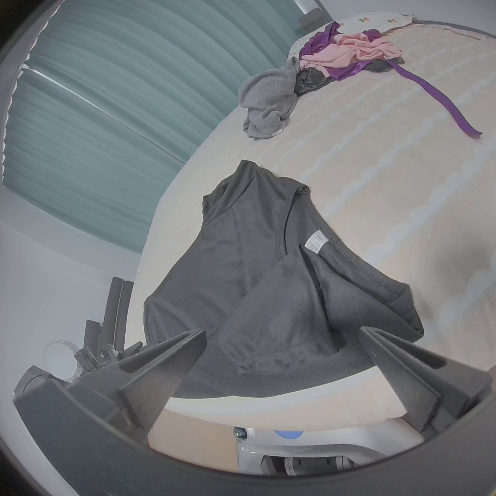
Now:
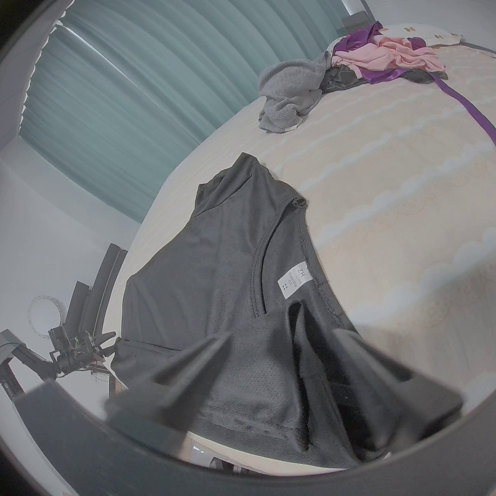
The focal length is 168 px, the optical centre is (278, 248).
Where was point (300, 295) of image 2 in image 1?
[321, 254]
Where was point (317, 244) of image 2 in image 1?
[325, 216]
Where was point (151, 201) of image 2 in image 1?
[146, 228]
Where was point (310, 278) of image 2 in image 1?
[326, 240]
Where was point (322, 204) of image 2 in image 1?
[322, 186]
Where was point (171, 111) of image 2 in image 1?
[151, 137]
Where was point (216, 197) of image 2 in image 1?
[224, 203]
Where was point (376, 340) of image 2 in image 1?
[389, 269]
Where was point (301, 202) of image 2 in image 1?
[305, 189]
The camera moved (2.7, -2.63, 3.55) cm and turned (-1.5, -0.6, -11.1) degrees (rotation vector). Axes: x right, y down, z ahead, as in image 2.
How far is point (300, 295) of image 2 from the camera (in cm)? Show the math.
Match in image 1: (321, 254)
Lens distortion: small
Without the rotation = (321, 254) rotated by (1.5, 0.6, 11.1) degrees = (321, 258)
Shift in y = 258 - 295 = -37 px
Pixels from centre = 258 - 248 = 10 px
Depth = (focal length × move down - pixels from centre × move ahead) / shift = (168 × (-2.63) - 10 × 3.55) / (-37) = (-441.84 - 35.5) / (-37) = -477.34 / (-37) = 12.9 cm
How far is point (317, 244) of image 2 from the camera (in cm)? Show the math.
Match in image 1: (325, 216)
Lens distortion: small
Without the rotation = (325, 216) rotated by (1.5, 0.6, 11.1) degrees = (333, 221)
Shift in y = 221 - 244 = -23 px
Pixels from centre = 221 - 248 = -27 px
Depth = (focal length × move down - pixels from centre × move ahead) / shift = (168 × (-2.63) - (-27) × 3.55) / (-23) = (-441.84 - (-95.85)) / (-23) = -345.99 / (-23) = 15.0 cm
